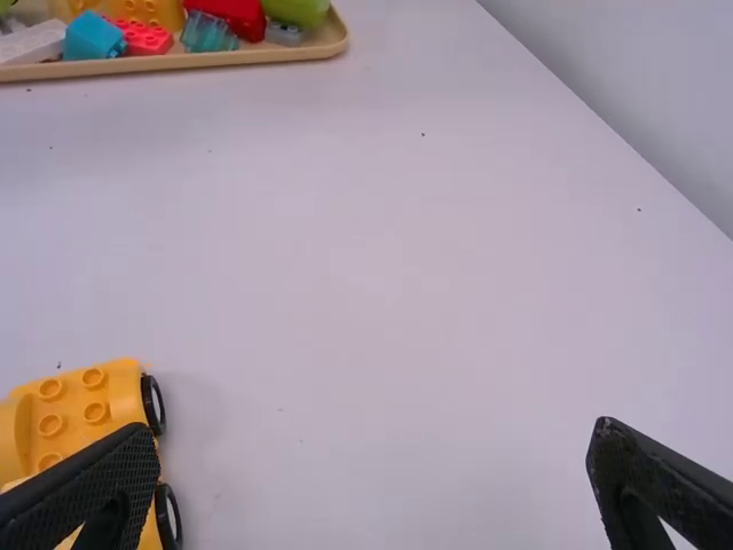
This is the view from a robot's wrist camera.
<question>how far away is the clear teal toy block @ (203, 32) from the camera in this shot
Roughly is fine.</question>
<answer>Maybe 0.37 m.</answer>
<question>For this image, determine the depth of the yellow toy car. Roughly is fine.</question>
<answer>Around 0.18 m.</answer>
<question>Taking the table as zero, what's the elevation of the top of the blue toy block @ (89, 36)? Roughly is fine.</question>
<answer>Its top is 0.03 m up.</answer>
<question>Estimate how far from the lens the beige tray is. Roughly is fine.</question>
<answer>0.42 m, roughly.</answer>
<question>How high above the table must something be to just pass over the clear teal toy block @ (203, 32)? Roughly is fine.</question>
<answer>Its top is 0.03 m up.</answer>
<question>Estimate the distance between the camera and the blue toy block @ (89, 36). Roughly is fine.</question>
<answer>Approximately 0.33 m.</answer>
